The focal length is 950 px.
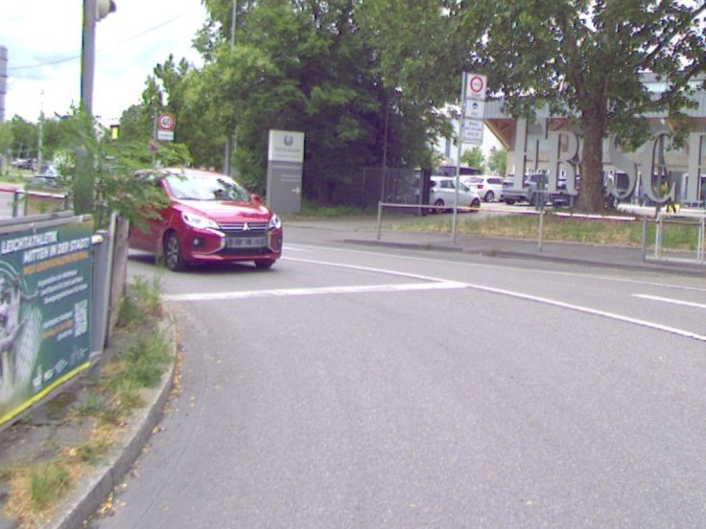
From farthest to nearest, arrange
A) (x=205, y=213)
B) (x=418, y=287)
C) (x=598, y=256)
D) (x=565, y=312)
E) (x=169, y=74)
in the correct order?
(x=169, y=74) → (x=598, y=256) → (x=205, y=213) → (x=418, y=287) → (x=565, y=312)

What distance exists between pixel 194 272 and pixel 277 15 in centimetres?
2371

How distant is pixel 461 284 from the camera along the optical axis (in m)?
12.6

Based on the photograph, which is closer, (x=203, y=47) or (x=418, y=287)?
(x=418, y=287)

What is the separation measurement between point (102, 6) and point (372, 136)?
32159mm

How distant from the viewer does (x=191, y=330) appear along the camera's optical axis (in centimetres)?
870

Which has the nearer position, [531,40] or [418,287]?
[418,287]

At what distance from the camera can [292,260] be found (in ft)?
50.8

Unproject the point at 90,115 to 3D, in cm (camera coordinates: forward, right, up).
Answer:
(785, -216, 119)

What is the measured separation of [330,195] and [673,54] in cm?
1969

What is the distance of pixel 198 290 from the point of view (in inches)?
452

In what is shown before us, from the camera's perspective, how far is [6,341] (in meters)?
4.56

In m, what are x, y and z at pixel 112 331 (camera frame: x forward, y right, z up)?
(7.60, -1.89, -0.50)

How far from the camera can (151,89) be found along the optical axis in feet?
158

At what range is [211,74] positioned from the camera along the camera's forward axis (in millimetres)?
34866

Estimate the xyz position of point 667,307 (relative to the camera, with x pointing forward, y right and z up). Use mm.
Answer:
(10756, 3553, -458)

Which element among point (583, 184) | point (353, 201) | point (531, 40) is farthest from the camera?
point (353, 201)

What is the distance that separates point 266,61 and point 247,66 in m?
0.71

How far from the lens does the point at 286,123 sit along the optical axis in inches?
1553

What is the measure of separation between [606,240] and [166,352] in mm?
18027

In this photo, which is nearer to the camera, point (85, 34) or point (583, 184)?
point (85, 34)

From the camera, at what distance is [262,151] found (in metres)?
39.4

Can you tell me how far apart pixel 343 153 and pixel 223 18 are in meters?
7.22
